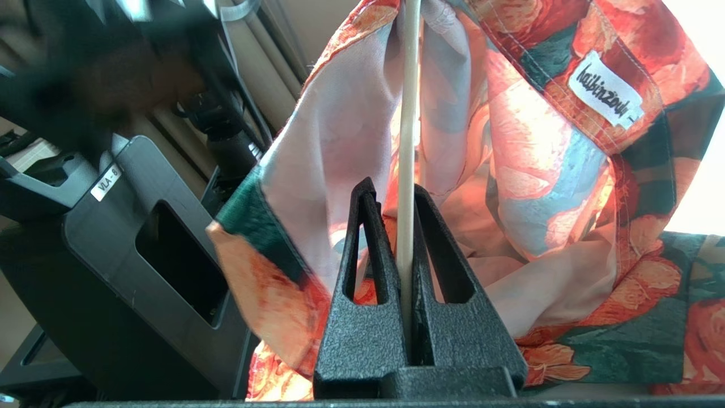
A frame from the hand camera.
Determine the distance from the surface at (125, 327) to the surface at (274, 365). 5 in
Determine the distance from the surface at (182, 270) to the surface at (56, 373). 8 in
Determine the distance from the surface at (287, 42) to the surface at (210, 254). 50 in
